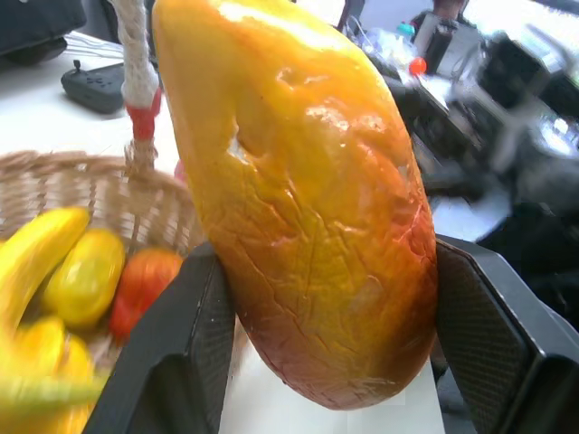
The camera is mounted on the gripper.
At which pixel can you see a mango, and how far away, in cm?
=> 307,200, 6.5 centimeters
